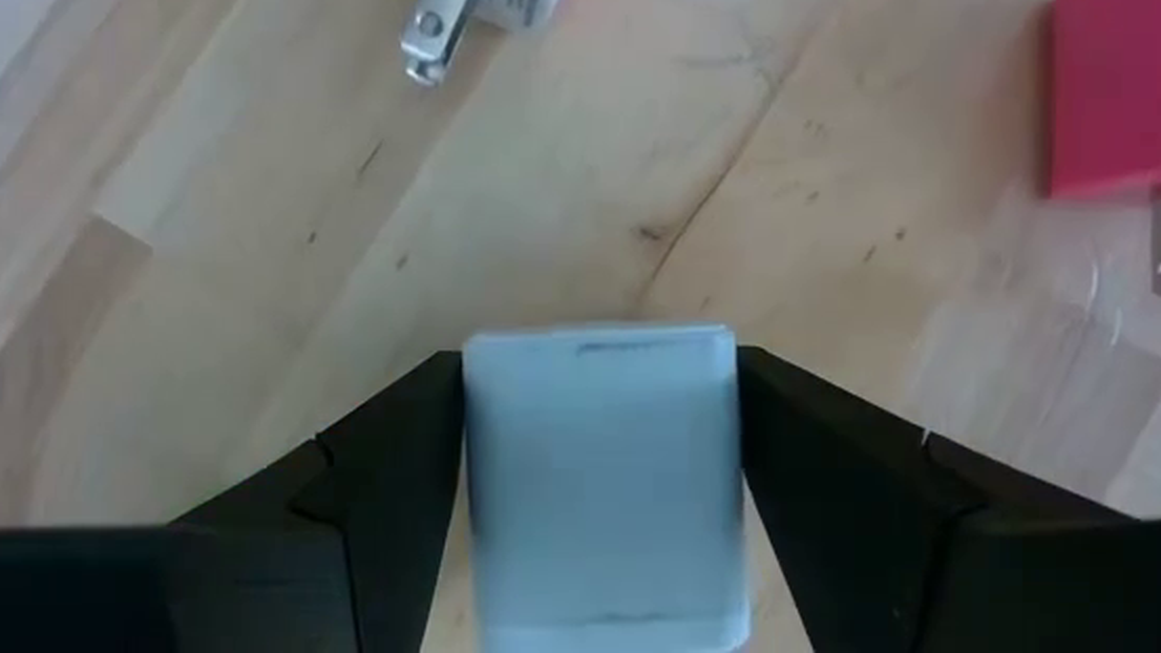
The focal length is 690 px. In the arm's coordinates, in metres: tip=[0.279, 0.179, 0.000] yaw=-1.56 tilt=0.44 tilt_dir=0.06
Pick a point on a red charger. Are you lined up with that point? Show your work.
Red charger: at (1136, 36)
Going straight down, the gripper lands at: (616, 391)
Gap right in the picture ≈ 0.079 m
Gap up in the picture ≈ 0.054 m
Picture right, in the arm's axes = (cos(yaw), sin(yaw)) = (cos(-1.56), sin(-1.56)) = (0.011, -1.000)
Picture up, in the arm's axes = (-sin(yaw), cos(yaw)) = (1.000, 0.011)
Move = gap right × picture right + gap up × picture up = 0.079 × (0.011, -1.000) + 0.054 × (1.000, 0.011) = (0.055, -0.078) m
Goal = tip + move = (0.279, 0.179) + (0.055, -0.078) = (0.334, 0.101) m
Distance to move = √(0.055² + (-0.078)²) = 0.095 m
Lined up (within 0.02 m)? 0.095 ≥ 0.02, so no
